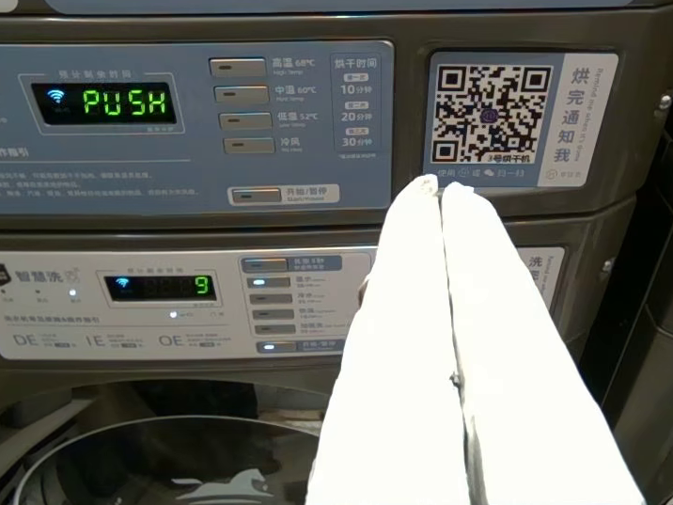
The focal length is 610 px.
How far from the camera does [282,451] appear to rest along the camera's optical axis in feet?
1.922

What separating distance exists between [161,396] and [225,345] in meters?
0.108

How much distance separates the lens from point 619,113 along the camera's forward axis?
0.336 metres

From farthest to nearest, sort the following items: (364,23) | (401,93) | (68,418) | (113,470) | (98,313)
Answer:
1. (113,470)
2. (68,418)
3. (98,313)
4. (401,93)
5. (364,23)

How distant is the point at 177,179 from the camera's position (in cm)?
35.4

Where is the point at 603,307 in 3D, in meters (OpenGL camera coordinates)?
(0.240, -0.049, -0.539)

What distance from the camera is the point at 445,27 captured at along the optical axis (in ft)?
0.977

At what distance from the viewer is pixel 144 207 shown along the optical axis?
36.9 cm

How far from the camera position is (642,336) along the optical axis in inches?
19.83

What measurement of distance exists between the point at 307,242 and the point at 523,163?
0.138m

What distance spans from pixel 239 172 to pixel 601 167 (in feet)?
0.695

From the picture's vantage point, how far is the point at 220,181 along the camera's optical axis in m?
0.355

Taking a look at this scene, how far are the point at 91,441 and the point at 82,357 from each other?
14.9 cm

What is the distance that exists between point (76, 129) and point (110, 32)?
0.061m

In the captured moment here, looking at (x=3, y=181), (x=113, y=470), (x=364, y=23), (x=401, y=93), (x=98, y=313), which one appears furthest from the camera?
(x=113, y=470)

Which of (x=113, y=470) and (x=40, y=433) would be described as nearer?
(x=40, y=433)

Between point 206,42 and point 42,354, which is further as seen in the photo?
point 42,354

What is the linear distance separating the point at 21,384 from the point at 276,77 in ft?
1.111

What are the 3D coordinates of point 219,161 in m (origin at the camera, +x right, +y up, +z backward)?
(-0.063, 0.050, -0.346)

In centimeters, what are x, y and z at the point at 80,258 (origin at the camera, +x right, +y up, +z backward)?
(-15.8, -0.3, -40.1)

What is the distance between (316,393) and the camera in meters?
0.506

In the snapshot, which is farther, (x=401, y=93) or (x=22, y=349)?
(x=22, y=349)

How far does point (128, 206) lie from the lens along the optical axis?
1.213 ft
